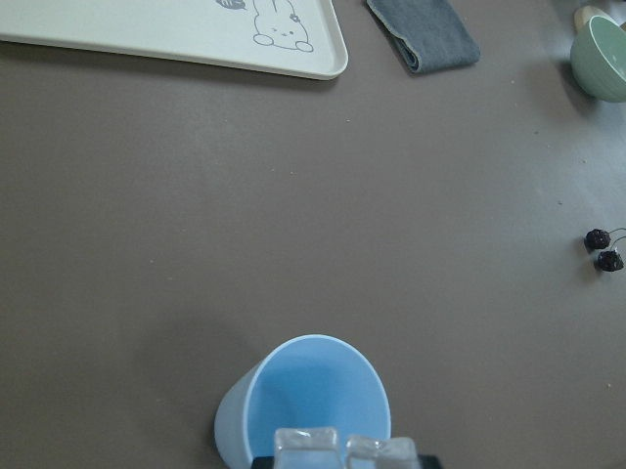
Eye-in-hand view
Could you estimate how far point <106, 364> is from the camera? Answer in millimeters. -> 251 mm
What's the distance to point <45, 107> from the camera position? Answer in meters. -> 0.29 m
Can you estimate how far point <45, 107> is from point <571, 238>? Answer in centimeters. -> 51 cm
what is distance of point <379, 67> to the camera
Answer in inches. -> 18 in
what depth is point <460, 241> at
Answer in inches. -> 16 in
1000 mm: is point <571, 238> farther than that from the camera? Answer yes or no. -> No
